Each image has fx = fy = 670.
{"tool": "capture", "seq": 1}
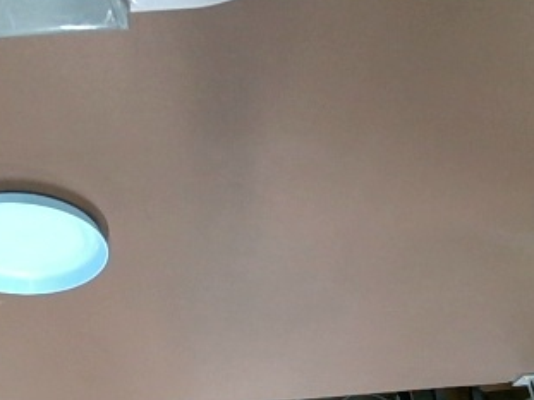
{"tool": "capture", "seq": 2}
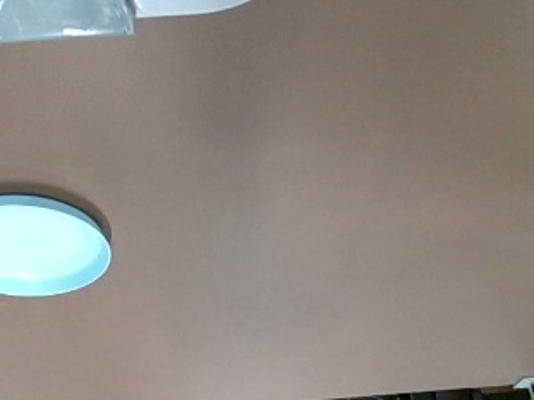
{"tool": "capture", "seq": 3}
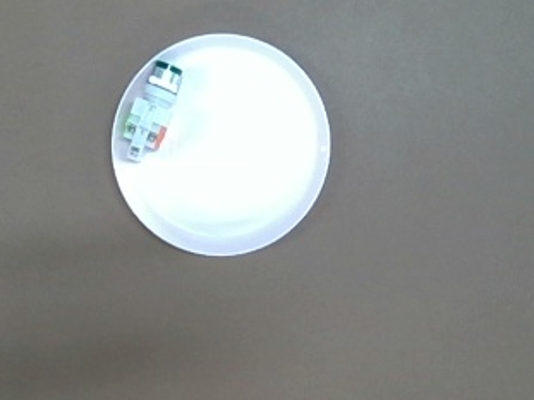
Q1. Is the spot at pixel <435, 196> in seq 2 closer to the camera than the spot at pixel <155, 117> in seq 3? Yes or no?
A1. No

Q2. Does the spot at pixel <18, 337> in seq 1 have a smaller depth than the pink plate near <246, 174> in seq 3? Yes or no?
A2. No

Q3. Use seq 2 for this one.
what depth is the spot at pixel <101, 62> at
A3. Around 51.4 centimeters

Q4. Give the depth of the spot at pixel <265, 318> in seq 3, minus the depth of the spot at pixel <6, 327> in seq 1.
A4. -24.9 centimeters

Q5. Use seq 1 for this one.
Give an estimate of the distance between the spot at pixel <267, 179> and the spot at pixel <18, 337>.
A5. Around 46.0 centimeters

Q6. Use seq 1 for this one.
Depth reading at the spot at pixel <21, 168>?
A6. Around 59.8 centimeters

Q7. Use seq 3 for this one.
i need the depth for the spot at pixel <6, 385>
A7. Around 59.0 centimeters

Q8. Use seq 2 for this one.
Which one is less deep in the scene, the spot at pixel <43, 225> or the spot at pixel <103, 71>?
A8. The spot at pixel <103, 71>

